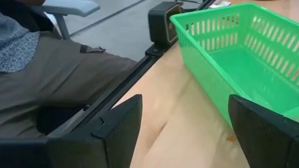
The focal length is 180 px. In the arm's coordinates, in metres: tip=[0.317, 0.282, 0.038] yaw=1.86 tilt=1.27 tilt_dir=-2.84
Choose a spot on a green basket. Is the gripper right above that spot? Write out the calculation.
Green basket: pixel (255, 64)
Spot straight below the gripper: (187, 145)
Gap right in the picture ≈ 0.091 m
Gap up in the picture ≈ 0.103 m
Picture right, in the arm's axes = (cos(yaw), sin(yaw)) = (cos(1.86), sin(1.86)) = (-0.285, 0.958)
Picture up, in the arm's axes = (-sin(yaw), cos(yaw)) = (-0.958, -0.285)
Move = gap right · picture right + gap up · picture up = 0.091 · (-0.285, 0.958) + 0.103 · (-0.958, -0.285) = (-0.125, 0.058) m
Goal = tip + move = (0.317, 0.282) + (-0.125, 0.058) = (0.192, 0.340) m
Length of the move = √((-0.125)² + 0.058²) = 0.138 m
Lined up (within 0.02 m)? 0.138 ≥ 0.02, so no
